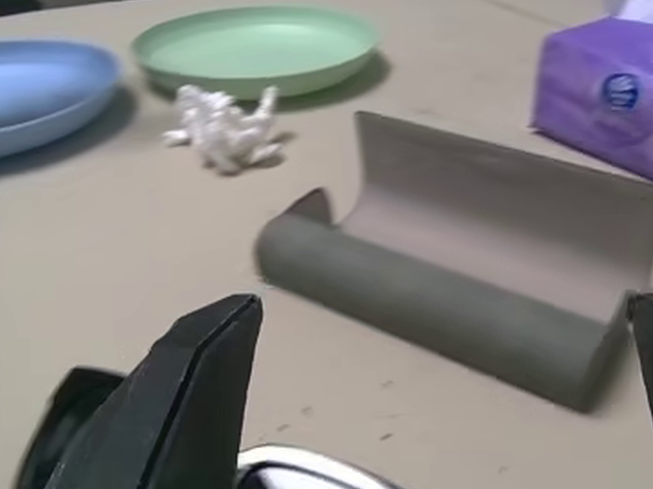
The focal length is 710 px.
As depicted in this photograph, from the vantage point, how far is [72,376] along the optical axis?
0.24 metres

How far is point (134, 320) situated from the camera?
29.1 centimetres

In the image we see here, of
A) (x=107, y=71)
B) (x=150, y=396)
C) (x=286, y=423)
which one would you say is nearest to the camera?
(x=150, y=396)

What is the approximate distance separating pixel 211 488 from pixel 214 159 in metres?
0.32

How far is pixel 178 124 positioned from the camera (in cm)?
46.5

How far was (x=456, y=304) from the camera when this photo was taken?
0.26m

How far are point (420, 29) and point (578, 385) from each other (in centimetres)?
47.1

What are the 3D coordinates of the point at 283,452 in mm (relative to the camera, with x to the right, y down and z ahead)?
(-12, 61, 207)

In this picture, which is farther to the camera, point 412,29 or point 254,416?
point 412,29

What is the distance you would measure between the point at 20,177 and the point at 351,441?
0.878 ft

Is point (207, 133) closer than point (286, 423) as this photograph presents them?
No

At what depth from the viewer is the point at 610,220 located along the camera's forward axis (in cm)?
28.7

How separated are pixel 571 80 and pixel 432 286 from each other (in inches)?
7.93

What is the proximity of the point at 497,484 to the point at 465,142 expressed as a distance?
0.515 feet

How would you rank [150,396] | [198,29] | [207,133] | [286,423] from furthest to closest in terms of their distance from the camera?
[198,29] > [207,133] > [286,423] > [150,396]

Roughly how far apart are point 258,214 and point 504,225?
0.12m

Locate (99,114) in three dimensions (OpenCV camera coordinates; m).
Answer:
(-0.149, -0.086, 0.481)

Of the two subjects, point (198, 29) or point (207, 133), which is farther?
point (198, 29)

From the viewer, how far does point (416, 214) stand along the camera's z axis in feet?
1.12

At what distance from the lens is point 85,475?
7.9 cm

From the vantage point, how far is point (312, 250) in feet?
0.97

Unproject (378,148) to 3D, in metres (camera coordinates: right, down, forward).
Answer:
(0.026, -0.047, 0.346)

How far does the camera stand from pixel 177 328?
107 millimetres
